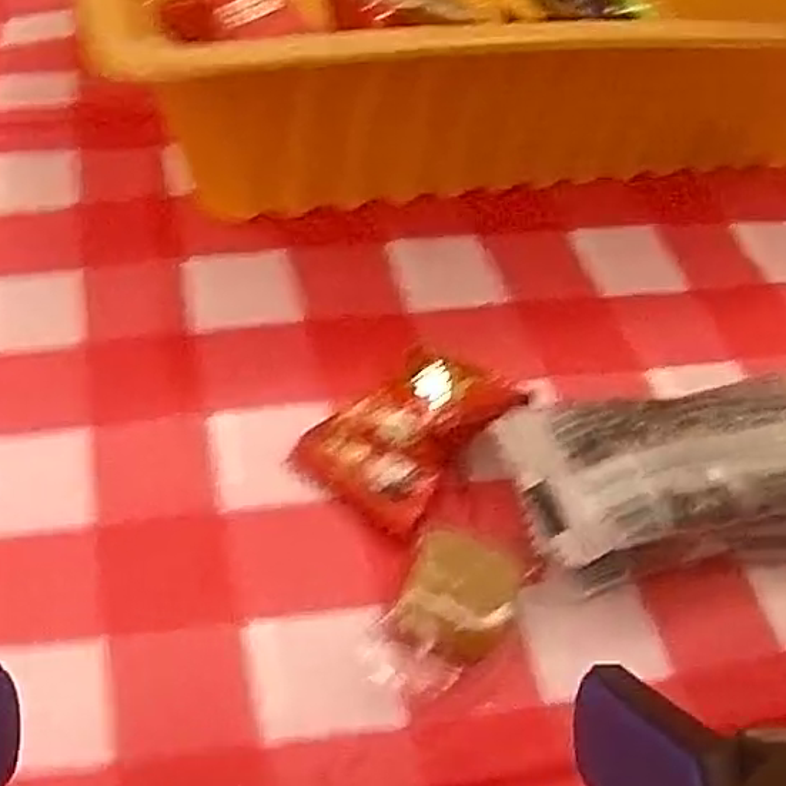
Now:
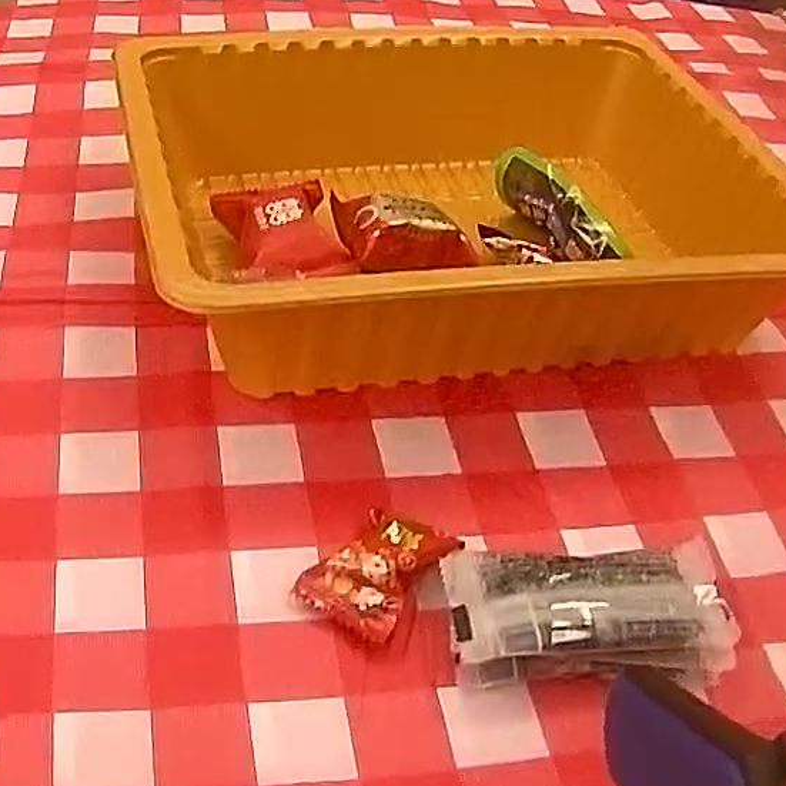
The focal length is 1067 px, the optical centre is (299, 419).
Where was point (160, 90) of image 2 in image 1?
out of view
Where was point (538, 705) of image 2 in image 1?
[654, 609]
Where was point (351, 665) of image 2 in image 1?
[381, 562]
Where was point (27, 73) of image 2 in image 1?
out of view
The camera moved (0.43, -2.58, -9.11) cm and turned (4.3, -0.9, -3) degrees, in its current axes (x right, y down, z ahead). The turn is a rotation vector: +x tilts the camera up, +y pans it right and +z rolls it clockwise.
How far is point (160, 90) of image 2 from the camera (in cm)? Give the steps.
Same point in image 1: out of view, so can't triangulate
Depth ≈ 47.3 cm
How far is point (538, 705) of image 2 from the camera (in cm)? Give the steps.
Same point in image 1: (654, 609)
Lens distortion: too large to triangulate
Depth ≈ 30.1 cm
